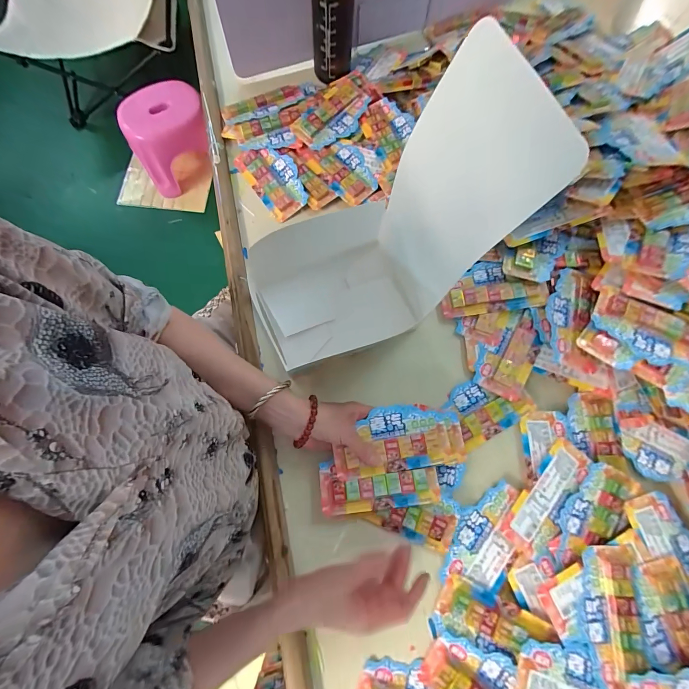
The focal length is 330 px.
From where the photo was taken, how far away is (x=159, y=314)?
13.53 inches

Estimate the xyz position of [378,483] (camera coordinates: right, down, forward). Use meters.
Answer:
(0.041, 0.170, 0.406)

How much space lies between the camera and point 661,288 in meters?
0.407

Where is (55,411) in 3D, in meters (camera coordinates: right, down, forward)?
(-0.157, 0.036, 0.176)

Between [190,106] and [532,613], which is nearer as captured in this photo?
[532,613]

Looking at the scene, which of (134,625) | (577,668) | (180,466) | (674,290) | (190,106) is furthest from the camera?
(190,106)

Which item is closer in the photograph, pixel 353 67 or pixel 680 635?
pixel 680 635

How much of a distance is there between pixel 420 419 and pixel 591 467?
220 millimetres

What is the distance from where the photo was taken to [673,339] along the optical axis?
40.5 centimetres

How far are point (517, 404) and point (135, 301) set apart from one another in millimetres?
478

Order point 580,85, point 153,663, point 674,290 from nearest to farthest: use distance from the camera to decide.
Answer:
point 153,663 < point 674,290 < point 580,85

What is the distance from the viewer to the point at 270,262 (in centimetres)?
43.6

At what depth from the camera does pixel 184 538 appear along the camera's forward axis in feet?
0.826

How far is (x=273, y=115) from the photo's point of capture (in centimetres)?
55.0

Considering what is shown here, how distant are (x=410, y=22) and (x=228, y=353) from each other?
28.47 inches

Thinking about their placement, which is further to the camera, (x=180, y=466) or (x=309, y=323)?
(x=309, y=323)

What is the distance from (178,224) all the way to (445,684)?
4.709ft

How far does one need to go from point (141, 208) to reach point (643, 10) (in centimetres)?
152.5

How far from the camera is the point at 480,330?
18.82 inches

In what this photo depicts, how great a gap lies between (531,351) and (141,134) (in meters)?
1.337

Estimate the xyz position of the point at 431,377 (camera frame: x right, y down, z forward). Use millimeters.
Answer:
(124, 46, 473)

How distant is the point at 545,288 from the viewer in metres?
0.466

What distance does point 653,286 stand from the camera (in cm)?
41.0
